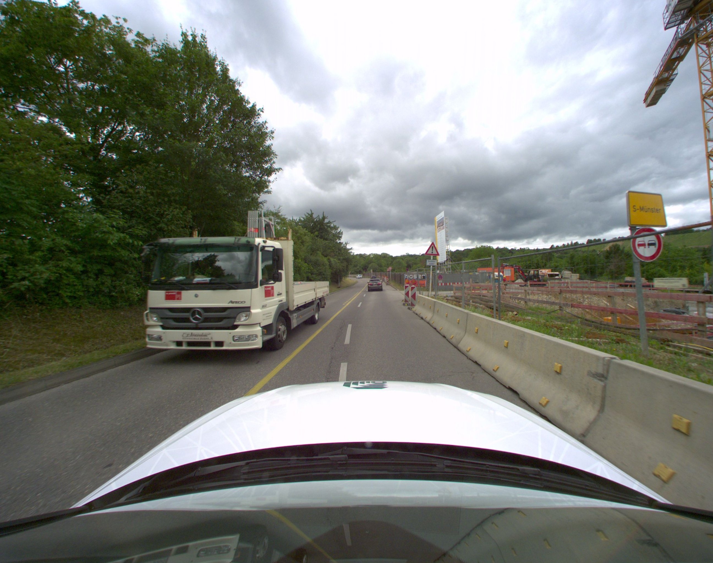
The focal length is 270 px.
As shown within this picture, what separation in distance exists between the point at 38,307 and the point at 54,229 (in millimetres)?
2193

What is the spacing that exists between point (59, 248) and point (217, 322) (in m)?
4.79

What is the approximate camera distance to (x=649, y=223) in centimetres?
468

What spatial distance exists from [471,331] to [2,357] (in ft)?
28.3

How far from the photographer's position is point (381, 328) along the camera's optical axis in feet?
27.8

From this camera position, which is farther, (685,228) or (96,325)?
(96,325)

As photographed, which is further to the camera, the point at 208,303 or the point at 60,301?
the point at 60,301

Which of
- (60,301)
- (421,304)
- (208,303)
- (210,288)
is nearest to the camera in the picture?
(208,303)

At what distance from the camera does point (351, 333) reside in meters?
7.86

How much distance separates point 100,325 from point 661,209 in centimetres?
1239

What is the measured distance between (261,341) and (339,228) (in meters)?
59.6

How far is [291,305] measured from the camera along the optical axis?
6.83m

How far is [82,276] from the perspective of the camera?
692 cm

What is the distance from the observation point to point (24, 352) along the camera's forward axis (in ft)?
16.4

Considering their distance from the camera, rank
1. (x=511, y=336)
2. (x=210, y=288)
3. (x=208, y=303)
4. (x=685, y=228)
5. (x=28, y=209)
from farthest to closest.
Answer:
(x=28, y=209)
(x=210, y=288)
(x=208, y=303)
(x=511, y=336)
(x=685, y=228)

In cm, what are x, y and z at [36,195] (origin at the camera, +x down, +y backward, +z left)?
(-196, -623, 760)

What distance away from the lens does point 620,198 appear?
4.62 metres

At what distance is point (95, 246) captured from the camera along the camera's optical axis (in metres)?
7.64

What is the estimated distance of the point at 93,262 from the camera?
23.2ft

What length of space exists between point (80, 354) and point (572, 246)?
29.5 feet

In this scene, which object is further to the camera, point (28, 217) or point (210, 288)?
point (28, 217)

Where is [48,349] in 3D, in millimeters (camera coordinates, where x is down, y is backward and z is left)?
(1365, -5270, 6186)

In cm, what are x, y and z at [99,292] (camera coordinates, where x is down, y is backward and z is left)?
(35, -743, 729)
